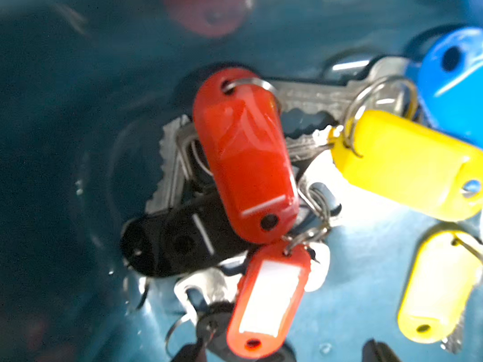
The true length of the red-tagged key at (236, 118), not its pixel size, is 47mm.
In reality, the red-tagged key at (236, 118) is 21mm wide.
